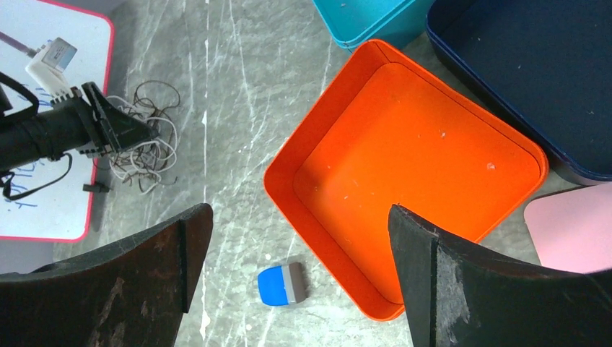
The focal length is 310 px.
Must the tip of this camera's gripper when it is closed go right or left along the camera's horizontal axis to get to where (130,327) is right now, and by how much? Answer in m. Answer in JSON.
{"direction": "left", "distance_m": 0.042}

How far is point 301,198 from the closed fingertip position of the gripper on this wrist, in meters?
0.218

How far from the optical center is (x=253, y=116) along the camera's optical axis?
1.378 ft

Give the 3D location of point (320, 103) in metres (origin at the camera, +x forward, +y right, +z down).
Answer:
(0.304, 0.009, -0.067)

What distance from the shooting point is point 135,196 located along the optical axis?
1.800ft

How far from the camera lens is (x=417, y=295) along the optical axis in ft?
0.354

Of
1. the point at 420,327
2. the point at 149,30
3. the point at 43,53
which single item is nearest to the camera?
the point at 420,327

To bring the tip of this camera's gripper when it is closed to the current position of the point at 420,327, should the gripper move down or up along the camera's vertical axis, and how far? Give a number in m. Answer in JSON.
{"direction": "down", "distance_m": 0.034}

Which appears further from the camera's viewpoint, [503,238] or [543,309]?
[503,238]

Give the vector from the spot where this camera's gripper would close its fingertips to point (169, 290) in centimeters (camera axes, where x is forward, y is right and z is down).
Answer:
(-4.5, -4.2, 2.1)

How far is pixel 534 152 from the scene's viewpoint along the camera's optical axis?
22.9 cm

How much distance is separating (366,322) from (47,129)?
44.5 centimetres

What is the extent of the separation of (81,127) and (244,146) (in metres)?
0.219

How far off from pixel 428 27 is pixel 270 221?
0.882 feet

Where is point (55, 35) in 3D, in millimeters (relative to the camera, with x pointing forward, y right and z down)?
(537, -443, -236)

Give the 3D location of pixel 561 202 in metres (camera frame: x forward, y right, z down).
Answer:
(0.241, 0.195, 0.024)

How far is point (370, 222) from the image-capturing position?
1.053 feet

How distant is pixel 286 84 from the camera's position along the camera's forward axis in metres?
0.396

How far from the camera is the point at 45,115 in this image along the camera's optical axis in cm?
39.4

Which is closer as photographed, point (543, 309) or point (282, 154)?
point (543, 309)

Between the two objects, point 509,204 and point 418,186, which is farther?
point 418,186

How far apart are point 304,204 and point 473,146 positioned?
18.5 cm

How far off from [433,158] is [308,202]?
144 mm

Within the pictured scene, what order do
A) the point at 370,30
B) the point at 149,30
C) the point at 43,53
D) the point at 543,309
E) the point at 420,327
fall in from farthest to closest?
the point at 149,30 > the point at 43,53 > the point at 370,30 > the point at 420,327 > the point at 543,309

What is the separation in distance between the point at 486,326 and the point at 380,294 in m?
0.260

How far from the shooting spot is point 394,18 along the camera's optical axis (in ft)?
0.905

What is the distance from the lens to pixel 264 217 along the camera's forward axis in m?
0.395
